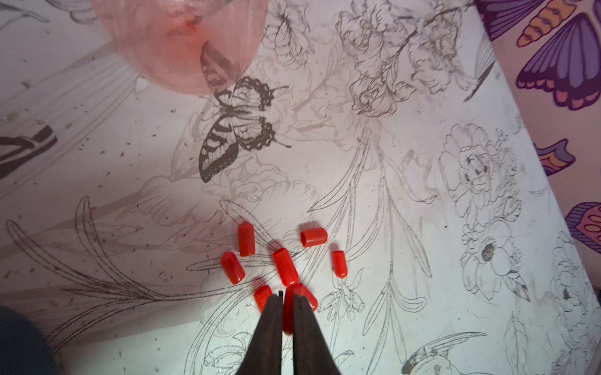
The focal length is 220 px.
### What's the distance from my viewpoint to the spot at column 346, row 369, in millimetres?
Somewhere near 160 millimetres.

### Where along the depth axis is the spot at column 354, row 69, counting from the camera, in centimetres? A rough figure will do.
Close to 20 centimetres.

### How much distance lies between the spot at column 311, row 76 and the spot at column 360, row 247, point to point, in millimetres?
It's about 135 millimetres.

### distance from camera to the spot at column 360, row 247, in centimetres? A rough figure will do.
I'd say 18 centimetres.

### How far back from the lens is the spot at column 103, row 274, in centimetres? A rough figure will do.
About 11 centimetres from the camera.

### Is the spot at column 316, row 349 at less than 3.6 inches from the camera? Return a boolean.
true

